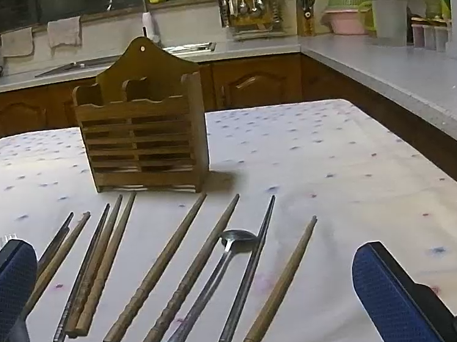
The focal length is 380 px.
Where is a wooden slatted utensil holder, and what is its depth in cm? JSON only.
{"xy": [144, 131], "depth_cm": 42.7}
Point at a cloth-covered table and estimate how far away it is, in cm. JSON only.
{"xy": [399, 203], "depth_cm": 32.8}
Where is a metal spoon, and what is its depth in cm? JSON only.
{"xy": [200, 300], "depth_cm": 25.7}
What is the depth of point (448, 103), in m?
0.450
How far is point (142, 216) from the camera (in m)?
0.392
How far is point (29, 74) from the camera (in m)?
1.765
